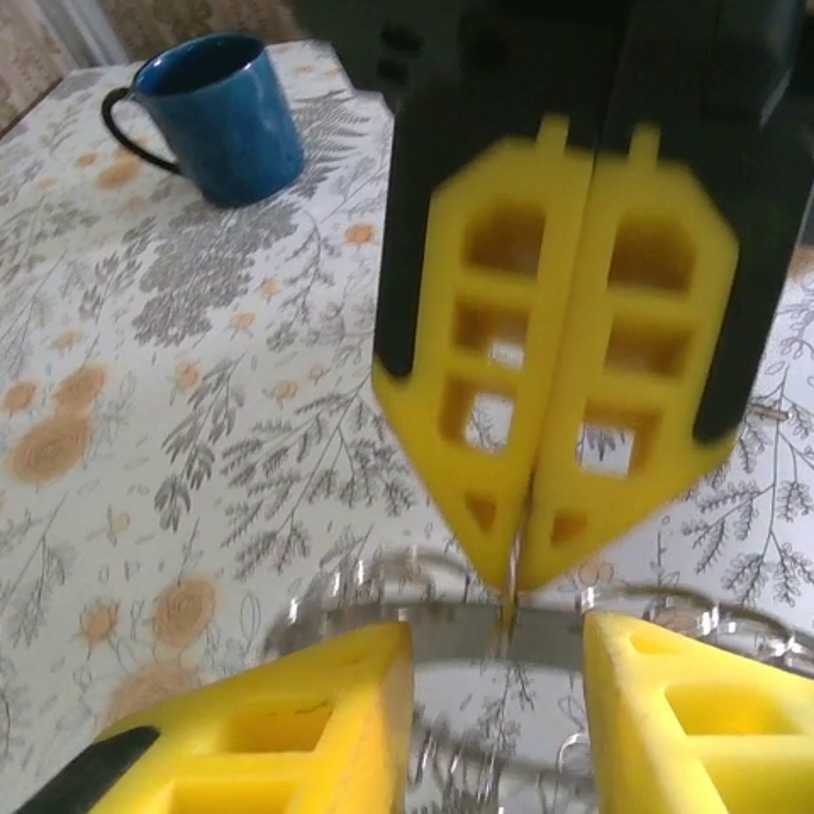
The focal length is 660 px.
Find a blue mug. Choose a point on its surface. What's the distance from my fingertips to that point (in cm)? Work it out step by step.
Where the fingertips would meet: at (498, 649), depth ≈ 9.4 cm
Blue mug: at (211, 92), depth ≈ 39.6 cm
Forward = object depth - fingertip depth = 39.6 - 9.4 = 30.2 cm
Right of the fingertips ≈ -16.8 cm
Down from the fingertips ≈ -22.5 cm
Straight-line distance = √(forward² + right² + down²) = √(30.2² + (-16.8)² + (-22.5)²) = 41.2 cm
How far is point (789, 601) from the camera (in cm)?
23.7
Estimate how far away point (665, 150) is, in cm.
8.0
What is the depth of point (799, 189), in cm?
7.9
